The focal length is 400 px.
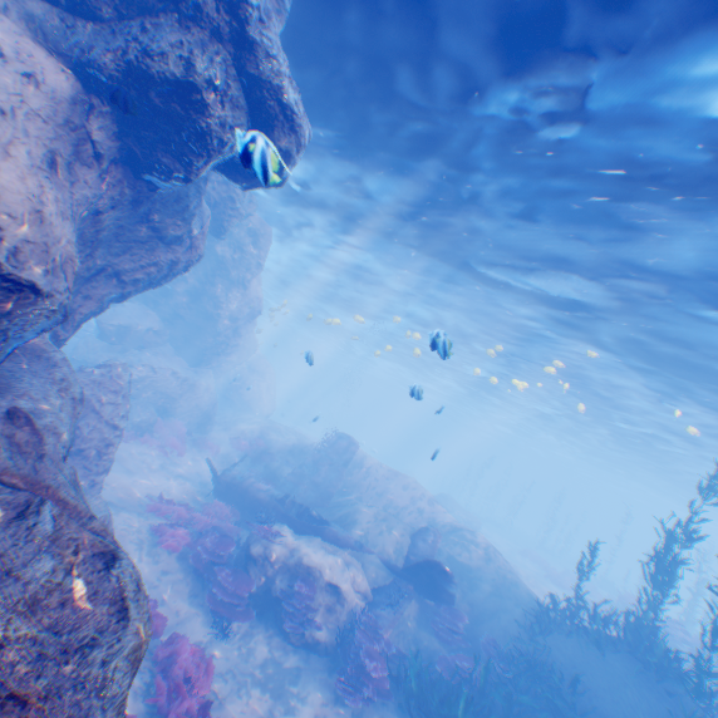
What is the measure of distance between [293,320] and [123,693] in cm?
5195

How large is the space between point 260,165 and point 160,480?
15990 mm

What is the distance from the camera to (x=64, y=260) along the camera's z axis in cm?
603

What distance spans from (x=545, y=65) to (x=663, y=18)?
191 centimetres

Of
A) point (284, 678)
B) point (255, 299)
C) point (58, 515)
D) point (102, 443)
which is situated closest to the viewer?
point (58, 515)

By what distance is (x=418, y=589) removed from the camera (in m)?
13.6

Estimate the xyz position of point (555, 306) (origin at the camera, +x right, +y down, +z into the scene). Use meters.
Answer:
(8.20, -2.15, 16.72)

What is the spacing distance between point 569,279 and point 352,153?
8.68m

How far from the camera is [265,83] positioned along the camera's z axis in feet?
23.6

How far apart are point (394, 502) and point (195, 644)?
12302 mm

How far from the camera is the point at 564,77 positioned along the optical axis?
25.6 feet

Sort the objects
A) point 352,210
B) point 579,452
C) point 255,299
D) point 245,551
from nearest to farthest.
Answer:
1. point 245,551
2. point 352,210
3. point 255,299
4. point 579,452

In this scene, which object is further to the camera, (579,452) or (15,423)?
(579,452)

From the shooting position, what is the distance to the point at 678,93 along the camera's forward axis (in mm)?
7148

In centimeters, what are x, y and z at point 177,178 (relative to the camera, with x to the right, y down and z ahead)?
(-349, -346, 786)

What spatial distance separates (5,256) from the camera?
16.7 ft

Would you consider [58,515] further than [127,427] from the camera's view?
No

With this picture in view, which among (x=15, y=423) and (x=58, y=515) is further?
(x=15, y=423)

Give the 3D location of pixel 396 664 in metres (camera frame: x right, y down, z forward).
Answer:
(1.07, 8.85, 11.40)

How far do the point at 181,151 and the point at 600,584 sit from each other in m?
48.2

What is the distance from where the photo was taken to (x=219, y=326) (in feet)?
76.1

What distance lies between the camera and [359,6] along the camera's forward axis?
840cm

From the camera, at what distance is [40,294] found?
216 inches
